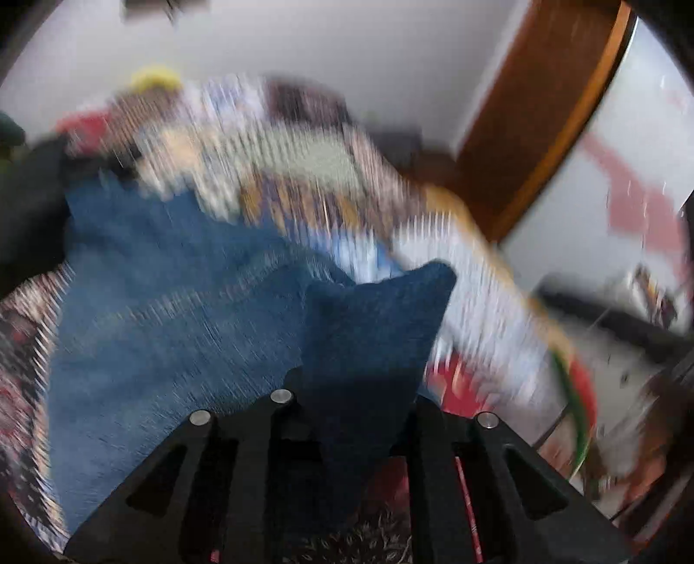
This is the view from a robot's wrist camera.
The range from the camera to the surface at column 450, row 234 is 309 millimetres.
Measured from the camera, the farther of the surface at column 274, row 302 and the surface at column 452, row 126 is the surface at column 452, row 126.
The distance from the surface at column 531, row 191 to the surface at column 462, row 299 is 993 millimetres.
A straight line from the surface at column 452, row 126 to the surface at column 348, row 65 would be 1040 millimetres long.
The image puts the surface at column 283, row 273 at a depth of 154 millimetres.
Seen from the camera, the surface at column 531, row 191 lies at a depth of 876 millimetres.
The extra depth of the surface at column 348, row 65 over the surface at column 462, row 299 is 854 millimetres.
